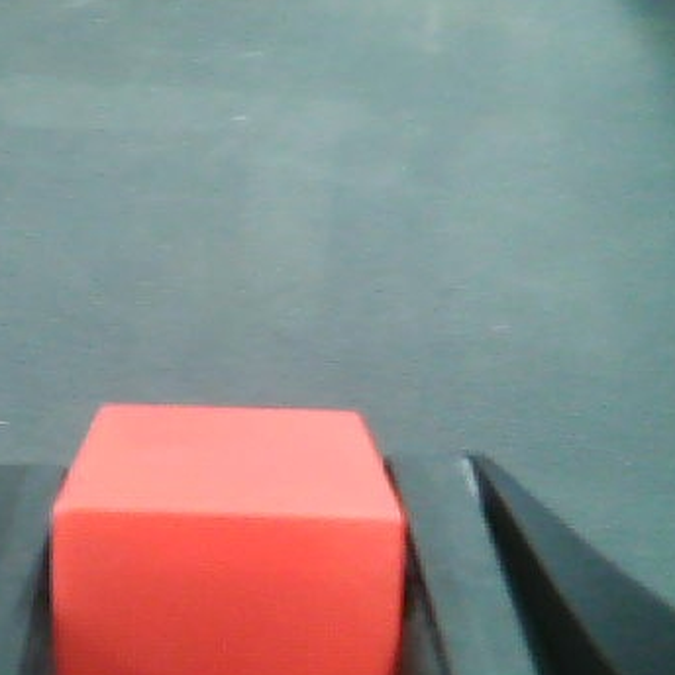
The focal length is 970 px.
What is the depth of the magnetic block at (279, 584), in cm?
9.4
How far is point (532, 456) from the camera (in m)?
0.418
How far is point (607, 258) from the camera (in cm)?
53.0
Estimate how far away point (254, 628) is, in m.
0.095
